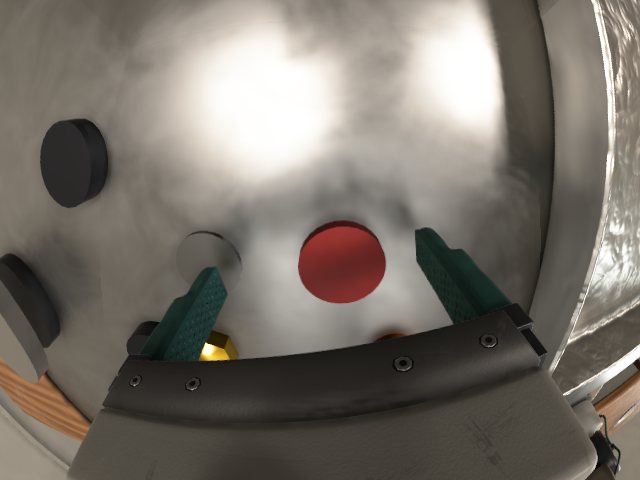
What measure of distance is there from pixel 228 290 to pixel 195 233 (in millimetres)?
44

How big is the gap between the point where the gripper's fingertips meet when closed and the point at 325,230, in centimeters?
1.9

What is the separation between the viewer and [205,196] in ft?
0.51

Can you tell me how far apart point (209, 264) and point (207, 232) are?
0.02m

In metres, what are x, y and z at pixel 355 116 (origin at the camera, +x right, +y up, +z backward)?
(0.019, 0.065, -0.138)

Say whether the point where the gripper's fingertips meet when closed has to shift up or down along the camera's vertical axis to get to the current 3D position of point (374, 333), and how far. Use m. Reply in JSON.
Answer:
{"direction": "down", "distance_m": 0.056}

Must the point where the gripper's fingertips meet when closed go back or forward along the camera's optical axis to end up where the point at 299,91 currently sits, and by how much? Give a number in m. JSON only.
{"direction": "back", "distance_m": 0.020}

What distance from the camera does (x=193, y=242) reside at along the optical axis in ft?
0.54

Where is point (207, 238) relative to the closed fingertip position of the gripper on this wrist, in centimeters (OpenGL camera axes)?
(-6.6, 1.4, -1.0)

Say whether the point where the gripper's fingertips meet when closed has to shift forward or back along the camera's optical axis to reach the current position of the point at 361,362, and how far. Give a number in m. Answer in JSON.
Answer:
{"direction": "back", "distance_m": 0.094}

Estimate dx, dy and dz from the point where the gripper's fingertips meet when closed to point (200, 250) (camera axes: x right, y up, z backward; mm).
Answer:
(-73, 7, -13)

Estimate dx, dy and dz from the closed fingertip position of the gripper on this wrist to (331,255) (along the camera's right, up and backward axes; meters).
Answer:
(0.009, 0.005, -0.008)

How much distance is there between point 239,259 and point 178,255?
42 millimetres

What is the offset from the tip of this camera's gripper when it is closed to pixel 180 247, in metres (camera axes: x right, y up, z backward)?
(-0.087, 0.009, -0.012)

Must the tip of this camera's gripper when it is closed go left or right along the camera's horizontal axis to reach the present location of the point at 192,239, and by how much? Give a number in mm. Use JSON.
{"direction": "left", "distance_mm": 77}

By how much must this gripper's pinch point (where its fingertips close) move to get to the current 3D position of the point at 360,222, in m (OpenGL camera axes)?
(0.026, 0.024, -0.010)

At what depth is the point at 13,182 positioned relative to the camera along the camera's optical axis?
0.14 metres

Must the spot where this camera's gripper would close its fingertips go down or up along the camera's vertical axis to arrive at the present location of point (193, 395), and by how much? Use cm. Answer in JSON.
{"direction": "down", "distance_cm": 2.4}

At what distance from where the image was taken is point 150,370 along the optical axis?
64 mm

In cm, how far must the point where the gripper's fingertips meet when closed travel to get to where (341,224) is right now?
2.7
